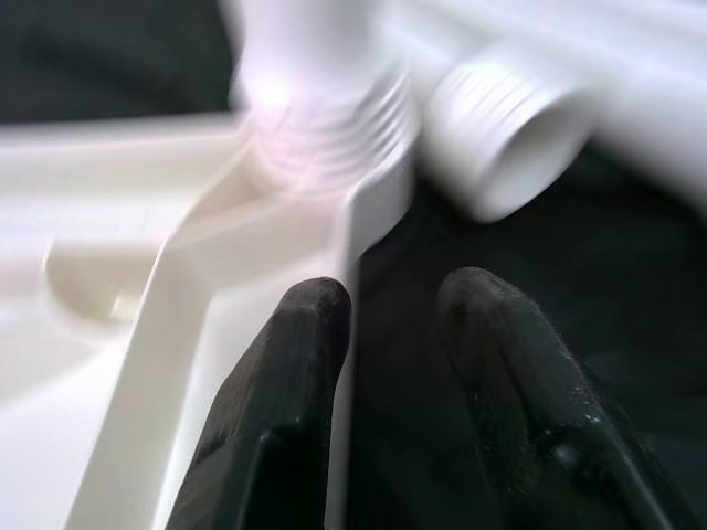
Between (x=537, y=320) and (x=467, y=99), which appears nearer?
(x=537, y=320)

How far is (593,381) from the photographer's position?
0.062 m

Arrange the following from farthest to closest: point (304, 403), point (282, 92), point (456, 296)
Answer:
point (282, 92)
point (456, 296)
point (304, 403)

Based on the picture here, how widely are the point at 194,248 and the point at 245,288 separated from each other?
0.023 meters

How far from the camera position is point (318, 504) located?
6.5 centimetres

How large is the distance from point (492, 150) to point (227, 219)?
0.308 ft

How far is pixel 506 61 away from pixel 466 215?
55 mm

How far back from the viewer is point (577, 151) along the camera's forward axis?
0.170m

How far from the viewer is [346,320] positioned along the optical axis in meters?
0.095

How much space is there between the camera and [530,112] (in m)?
0.142

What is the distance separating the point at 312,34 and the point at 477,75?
62mm

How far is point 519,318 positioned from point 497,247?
0.095 metres

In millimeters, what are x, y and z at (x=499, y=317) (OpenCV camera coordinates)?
(23, 9, 73)

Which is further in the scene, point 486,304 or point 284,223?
point 284,223

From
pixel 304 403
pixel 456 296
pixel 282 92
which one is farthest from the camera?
pixel 282 92

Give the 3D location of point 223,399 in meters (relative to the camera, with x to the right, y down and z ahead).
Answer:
(-0.020, 0.020, 0.066)

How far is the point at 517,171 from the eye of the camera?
161 mm

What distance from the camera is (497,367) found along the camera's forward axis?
0.225 feet

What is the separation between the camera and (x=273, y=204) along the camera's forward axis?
0.514 ft

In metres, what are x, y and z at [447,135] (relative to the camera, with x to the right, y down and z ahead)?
(0.030, -0.044, 0.156)

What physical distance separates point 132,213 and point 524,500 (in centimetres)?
17.5

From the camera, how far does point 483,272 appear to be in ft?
0.313
